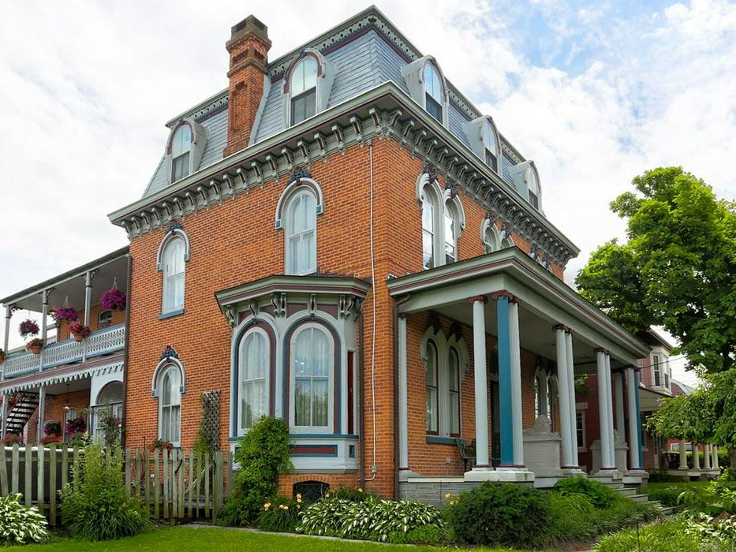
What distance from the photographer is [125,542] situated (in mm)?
10567

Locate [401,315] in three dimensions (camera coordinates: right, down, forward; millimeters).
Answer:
(619, 738, 14422)

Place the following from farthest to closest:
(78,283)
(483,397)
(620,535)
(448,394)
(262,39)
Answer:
(78,283), (262,39), (448,394), (483,397), (620,535)

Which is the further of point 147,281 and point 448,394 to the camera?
point 147,281

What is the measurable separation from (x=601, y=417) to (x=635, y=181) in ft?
29.4

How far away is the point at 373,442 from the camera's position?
1370cm

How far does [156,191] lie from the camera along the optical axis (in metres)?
19.9

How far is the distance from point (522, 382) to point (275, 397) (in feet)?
27.4

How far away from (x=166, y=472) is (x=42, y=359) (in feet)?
36.8

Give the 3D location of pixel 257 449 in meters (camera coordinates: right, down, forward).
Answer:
(-1.96, 3.06, 13.35)

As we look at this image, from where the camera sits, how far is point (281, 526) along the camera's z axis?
41.1ft

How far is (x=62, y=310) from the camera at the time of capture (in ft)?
71.9

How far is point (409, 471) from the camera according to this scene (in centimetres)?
1365

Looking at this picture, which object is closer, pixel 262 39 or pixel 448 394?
pixel 448 394

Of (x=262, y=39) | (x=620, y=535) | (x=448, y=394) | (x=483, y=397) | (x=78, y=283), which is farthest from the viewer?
(x=78, y=283)

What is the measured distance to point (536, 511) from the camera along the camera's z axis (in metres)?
10.8

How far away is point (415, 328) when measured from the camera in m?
14.8

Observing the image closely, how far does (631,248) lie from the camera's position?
22821mm

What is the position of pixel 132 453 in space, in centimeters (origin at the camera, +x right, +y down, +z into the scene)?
(-397, 299, 1259)

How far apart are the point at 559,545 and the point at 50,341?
2016cm

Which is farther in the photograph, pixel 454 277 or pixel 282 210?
pixel 282 210

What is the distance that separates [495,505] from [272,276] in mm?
5929

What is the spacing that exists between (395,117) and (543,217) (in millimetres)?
8292
